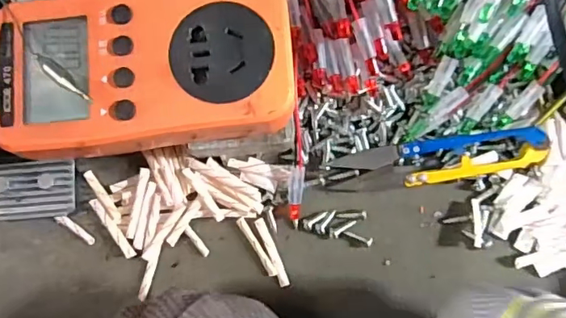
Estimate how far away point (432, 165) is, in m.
0.240
